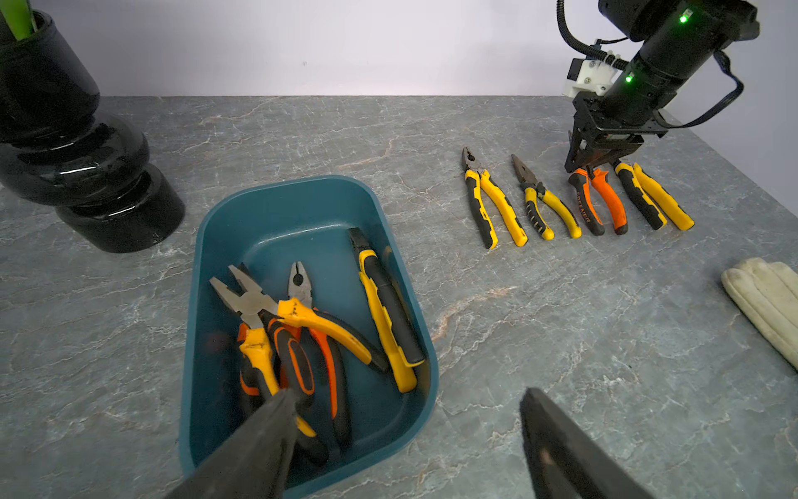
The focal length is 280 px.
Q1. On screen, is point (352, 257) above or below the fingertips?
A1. above

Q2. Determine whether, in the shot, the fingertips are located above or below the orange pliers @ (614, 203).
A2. below

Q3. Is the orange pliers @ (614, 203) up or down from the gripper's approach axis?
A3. down

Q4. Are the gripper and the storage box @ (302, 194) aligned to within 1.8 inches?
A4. no

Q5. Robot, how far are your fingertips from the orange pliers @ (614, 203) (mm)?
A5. 426

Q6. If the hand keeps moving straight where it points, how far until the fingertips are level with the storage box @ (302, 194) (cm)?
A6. 23.3

